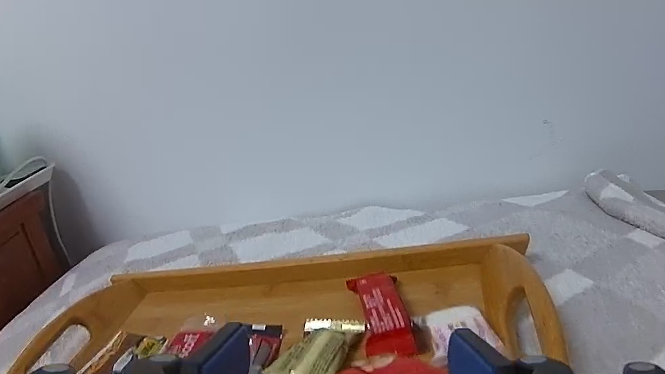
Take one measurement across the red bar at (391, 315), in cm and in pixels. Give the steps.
Physical span ≈ 2.8 cm
Edge pixels: (364, 323), (408, 311)
Apparent span = √((408 - 364)² + (323 - 311)²) = 46 px
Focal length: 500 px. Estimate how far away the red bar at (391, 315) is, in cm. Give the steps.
Distance = focal length × physical span / apparent span = 500 × 2.8 / 46 = 30.4 cm
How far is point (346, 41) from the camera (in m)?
0.55
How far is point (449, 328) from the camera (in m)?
0.28
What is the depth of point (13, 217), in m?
0.57
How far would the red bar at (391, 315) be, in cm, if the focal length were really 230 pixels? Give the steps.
Distance = focal length × physical span / apparent span = 230 × 2.8 / 46 = 14.0 cm
